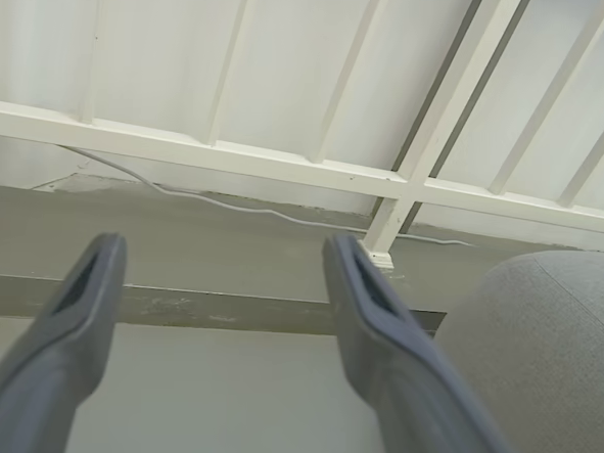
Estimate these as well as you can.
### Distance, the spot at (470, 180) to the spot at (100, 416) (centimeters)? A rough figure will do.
97 cm.

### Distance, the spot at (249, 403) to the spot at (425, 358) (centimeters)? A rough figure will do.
67 cm.

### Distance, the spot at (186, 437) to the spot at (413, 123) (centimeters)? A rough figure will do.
86 cm.

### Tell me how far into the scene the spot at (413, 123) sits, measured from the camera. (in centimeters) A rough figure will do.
119 cm.

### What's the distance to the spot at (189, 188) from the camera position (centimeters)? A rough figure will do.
103 cm.

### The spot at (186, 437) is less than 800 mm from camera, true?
Yes.

